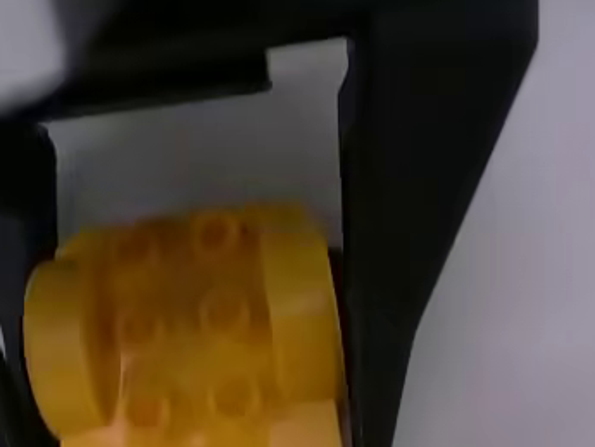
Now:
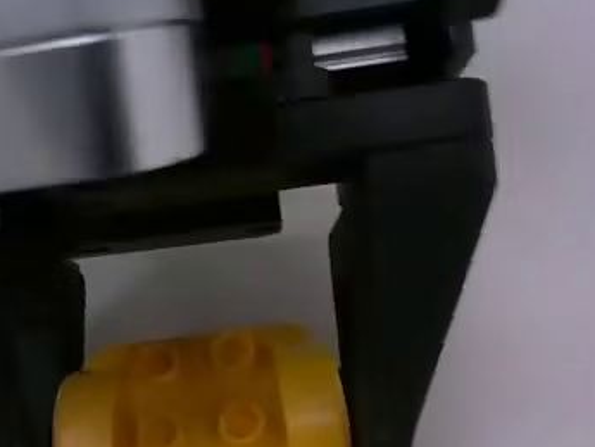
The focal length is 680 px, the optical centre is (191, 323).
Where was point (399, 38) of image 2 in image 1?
out of view
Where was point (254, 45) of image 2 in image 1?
out of view
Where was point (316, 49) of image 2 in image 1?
out of view
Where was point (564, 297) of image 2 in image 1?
out of view
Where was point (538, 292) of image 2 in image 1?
out of view
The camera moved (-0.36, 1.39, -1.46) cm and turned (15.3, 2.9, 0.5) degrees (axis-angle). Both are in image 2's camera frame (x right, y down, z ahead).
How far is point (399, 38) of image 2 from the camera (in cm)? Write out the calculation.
Match in image 1: out of view, so can't triangulate
Depth by eye ≈ 10.3 cm
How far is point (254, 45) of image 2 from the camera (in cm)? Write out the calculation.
Match in image 1: out of view, so can't triangulate
Depth by eye ≈ 10.0 cm
